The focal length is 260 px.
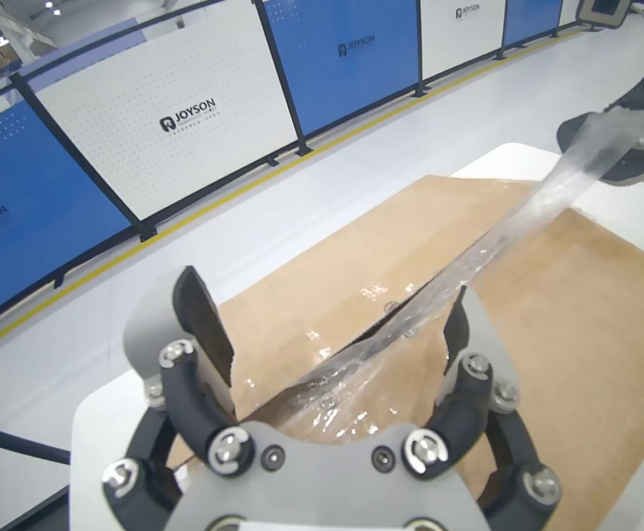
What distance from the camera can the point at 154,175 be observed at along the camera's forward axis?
189.0cm

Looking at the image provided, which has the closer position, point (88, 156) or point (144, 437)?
point (144, 437)

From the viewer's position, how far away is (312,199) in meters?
1.829

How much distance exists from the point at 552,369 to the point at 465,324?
0.074m

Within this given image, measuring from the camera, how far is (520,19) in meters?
2.740

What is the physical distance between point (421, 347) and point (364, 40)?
2.805 m

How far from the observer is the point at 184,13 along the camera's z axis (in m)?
1.538

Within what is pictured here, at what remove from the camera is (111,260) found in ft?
6.411

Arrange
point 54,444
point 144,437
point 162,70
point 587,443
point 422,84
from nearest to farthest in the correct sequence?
point 144,437 < point 587,443 < point 54,444 < point 162,70 < point 422,84

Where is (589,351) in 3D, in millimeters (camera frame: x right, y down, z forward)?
(140, 45, 123)

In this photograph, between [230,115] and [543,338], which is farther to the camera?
[230,115]

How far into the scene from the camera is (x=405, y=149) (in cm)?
199.2

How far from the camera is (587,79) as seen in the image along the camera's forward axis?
85.38 inches

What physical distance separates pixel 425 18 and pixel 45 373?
12.771 feet

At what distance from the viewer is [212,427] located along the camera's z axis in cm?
6.1

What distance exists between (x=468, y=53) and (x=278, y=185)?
103.52 inches

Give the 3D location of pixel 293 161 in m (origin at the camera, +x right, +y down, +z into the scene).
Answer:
(-0.251, -0.912, 2.305)

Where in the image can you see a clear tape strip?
(520, 226)
